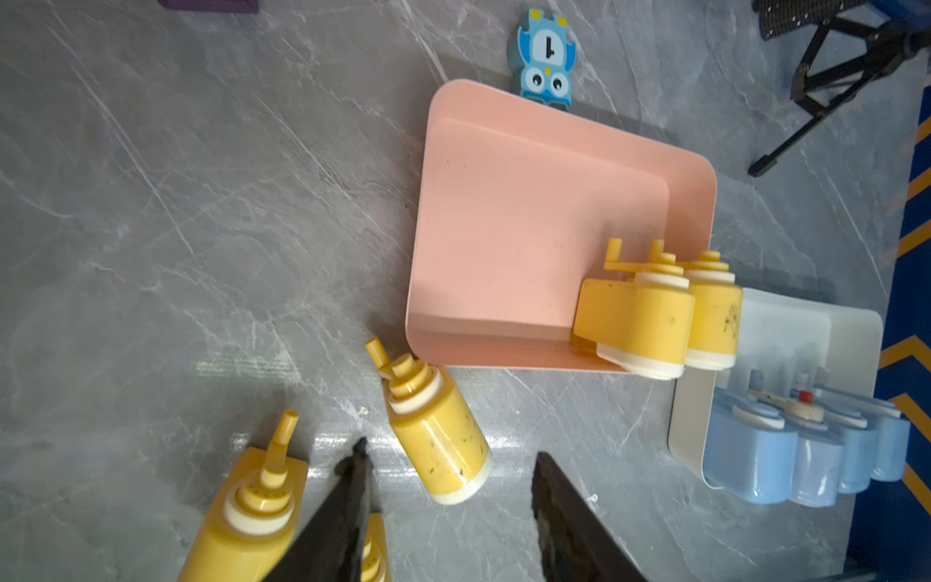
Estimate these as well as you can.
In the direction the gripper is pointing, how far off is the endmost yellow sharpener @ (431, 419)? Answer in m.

About 0.070 meters

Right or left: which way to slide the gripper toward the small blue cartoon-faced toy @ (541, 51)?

Right

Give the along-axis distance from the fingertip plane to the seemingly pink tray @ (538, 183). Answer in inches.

About 9.1 inches

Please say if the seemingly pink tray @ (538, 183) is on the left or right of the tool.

Right

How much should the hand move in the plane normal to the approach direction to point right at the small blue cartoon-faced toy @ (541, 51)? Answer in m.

Right: 0.069 meters, then up: 0.128 meters

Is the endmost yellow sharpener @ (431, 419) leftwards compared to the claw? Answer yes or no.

Yes

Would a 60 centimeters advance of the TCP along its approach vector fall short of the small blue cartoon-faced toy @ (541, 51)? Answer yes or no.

No

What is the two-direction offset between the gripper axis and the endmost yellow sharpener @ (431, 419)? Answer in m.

Left: 0.014 meters, then down: 0.057 meters

